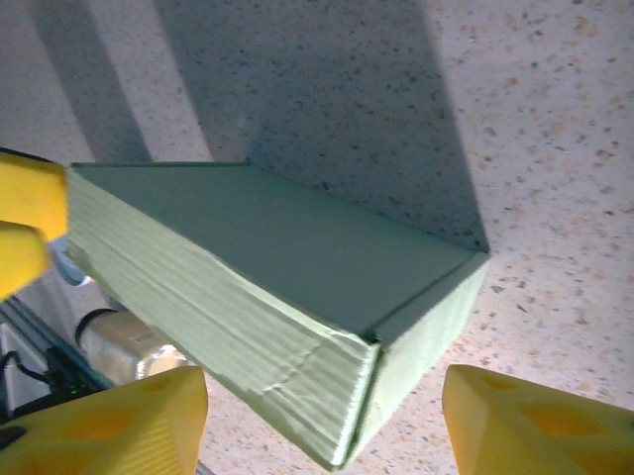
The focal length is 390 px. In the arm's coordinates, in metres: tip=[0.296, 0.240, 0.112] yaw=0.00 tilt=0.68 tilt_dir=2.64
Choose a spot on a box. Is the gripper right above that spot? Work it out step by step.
Box: pixel (278, 297)
Spot straight below the gripper: (329, 381)
Error right in the image ≈ -0.015 m
Error up in the image ≈ 0.019 m
Image right, in the arm's axes = (cos(yaw), sin(yaw)) = (cos(0.00), sin(0.00)) = (1.000, 0.000)
Image up, in the arm's axes = (-sin(yaw), cos(yaw)) = (0.000, 1.000)
Move = error right × image right + error up × image up = -0.015 × (1.000, 0.000) + 0.019 × (0.000, 1.000) = (-0.015, 0.019) m
Target = tip + move = (0.296, 0.240) + (-0.015, 0.019) = (0.281, 0.259) m
Distance to move = √((-0.015)² + 0.019²) = 0.024 m
Lined up (within 0.02 m)? 0.024 ≥ 0.02, so no
